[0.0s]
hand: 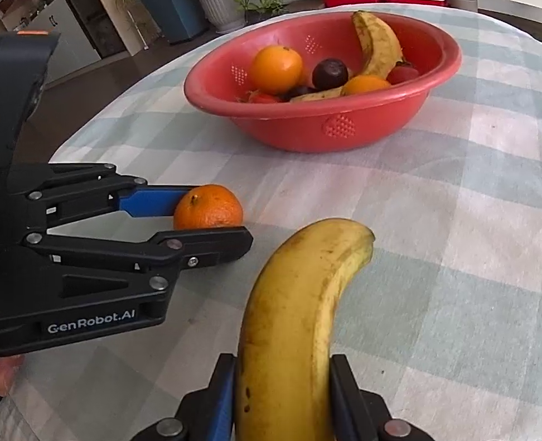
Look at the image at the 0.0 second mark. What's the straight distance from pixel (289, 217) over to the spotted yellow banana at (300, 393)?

11.6cm

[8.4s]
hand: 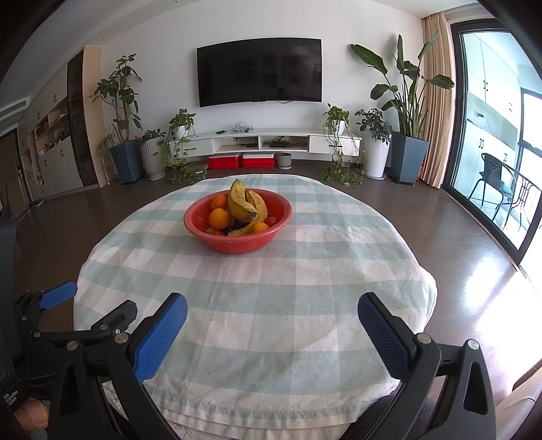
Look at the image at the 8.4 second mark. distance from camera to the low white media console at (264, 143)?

209.0cm

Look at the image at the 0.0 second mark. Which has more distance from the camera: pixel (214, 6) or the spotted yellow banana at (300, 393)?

pixel (214, 6)

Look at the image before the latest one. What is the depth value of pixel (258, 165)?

23.3cm

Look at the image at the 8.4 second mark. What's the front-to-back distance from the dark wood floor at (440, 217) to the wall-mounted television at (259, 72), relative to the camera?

26.5cm

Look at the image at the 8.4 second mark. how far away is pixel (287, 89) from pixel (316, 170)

92.8cm

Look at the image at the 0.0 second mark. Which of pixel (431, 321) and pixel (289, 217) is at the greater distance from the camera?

pixel (289, 217)

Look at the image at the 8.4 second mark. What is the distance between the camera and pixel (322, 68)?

159.5cm

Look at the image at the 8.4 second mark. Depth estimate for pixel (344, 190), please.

172.3cm

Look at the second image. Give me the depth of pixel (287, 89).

176.8cm

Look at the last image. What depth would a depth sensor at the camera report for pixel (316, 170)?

208.2cm

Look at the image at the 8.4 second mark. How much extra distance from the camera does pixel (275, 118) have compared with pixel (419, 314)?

180.0cm

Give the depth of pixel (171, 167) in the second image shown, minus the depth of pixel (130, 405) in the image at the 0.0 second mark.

204.9cm

